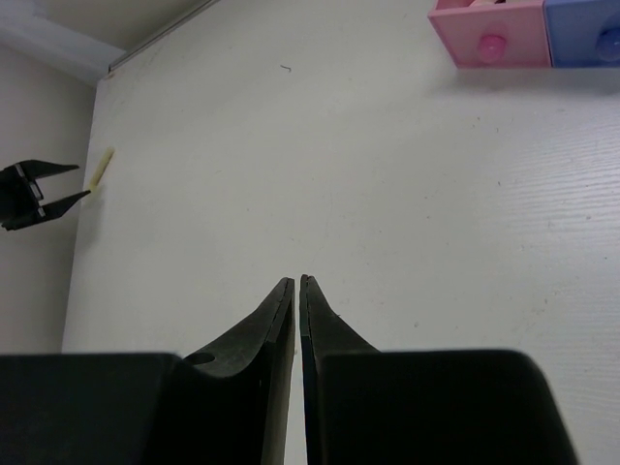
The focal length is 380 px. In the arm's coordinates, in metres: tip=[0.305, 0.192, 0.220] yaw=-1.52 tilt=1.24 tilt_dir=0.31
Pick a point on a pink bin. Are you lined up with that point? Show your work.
Pink bin: pixel (502, 34)
Where the gripper would land if lowered vertically: (452, 312)
Error right in the picture ~ 0.072 m
Error up in the picture ~ 0.186 m
Picture right, in the arm's axes = (cos(yaw), sin(yaw)) = (cos(-1.52), sin(-1.52)) = (0.051, -0.999)
Picture up, in the arm's axes = (-sin(yaw), cos(yaw)) = (0.999, 0.051)
Move = error right * picture right + error up * picture up = 0.072 * (0.051, -0.999) + 0.186 * (0.999, 0.051) = (0.189, -0.062) m
New position = tip + move = (0.305, 0.192) + (0.189, -0.062) = (0.494, 0.130) m
Distance to move = sqrt(0.189**2 + (-0.062)**2) = 0.199 m
Lined up (within 0.02 m)? 0.199 >= 0.02, so no
